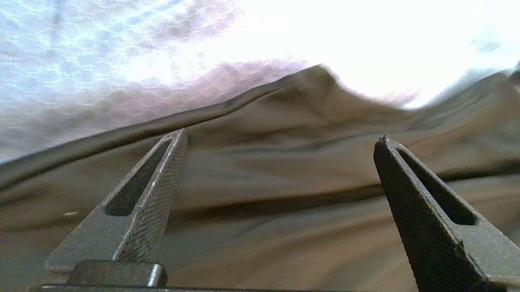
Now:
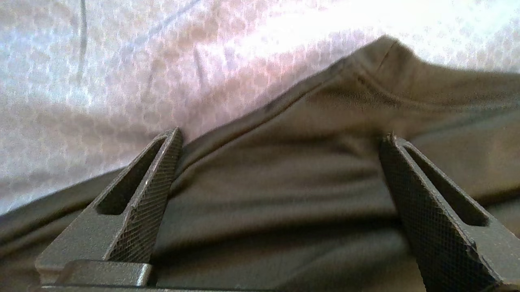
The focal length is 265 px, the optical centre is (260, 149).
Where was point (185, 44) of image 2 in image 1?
[160, 39]
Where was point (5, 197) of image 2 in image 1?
out of view
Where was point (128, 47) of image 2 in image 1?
[104, 31]
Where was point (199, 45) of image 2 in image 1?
[173, 42]
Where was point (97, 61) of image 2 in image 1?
[70, 39]
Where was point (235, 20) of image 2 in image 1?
[207, 26]
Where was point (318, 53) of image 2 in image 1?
[272, 69]
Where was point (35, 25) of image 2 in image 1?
out of view
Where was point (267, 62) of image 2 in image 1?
[231, 68]
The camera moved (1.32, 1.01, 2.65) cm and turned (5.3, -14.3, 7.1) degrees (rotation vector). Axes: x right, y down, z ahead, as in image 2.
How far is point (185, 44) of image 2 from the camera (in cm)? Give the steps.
Same point in image 1: (160, 39)
Lens distortion: small
Without the rotation = (160, 39) rotated by (-5.3, 14.3, -7.1) degrees = (222, 81)
Shift in x = 222 - 185 = 37 px
Pixels from centre = 222 - 260 = -38 px
Depth = (focal length × move right - pixels from centre × move ahead) / shift = (265 × 1.32 - (-38) × 2.65) / 37 = (349.8 - (-100.7)) / 37 = 450.5 / 37 = 12.2 cm
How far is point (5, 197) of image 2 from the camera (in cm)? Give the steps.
Same point in image 1: out of view, so can't triangulate
Depth ≈ 10.6 cm
